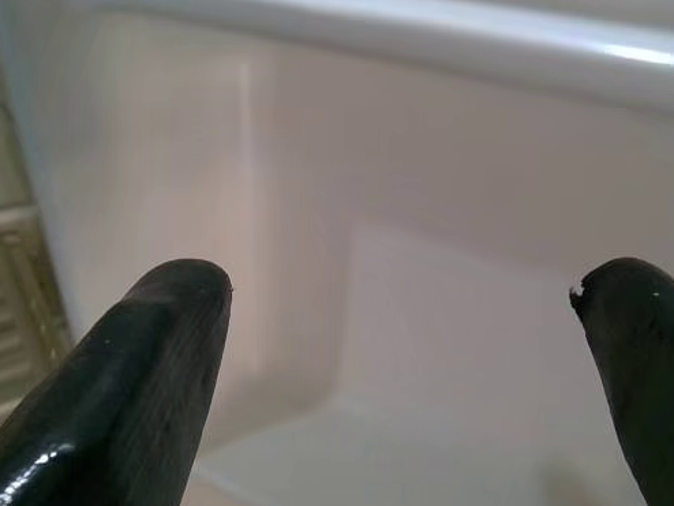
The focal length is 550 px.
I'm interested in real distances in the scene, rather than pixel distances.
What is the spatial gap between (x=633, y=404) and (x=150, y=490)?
6.9 centimetres

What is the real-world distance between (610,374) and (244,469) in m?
0.186

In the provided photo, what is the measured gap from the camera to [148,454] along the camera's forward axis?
0.216 ft

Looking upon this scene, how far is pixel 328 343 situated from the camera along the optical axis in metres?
0.238

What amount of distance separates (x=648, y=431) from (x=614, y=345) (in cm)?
1.5

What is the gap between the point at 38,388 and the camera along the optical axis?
2.49 inches

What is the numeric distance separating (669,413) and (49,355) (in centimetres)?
50.7

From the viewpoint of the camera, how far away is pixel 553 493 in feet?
0.680

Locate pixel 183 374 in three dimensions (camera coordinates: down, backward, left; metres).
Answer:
(0.017, -0.075, 0.021)

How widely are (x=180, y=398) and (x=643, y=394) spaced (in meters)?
0.066

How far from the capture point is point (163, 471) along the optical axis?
71 mm

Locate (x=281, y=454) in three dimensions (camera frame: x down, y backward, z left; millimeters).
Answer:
(89, -241, 24)

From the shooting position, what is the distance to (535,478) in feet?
0.688

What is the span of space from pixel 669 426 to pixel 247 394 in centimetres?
20.2

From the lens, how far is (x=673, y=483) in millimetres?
69

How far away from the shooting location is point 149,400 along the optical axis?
0.065 m

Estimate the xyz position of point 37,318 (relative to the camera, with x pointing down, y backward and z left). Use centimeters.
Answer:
(6.0, -50.9, 27.4)

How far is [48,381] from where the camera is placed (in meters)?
0.063
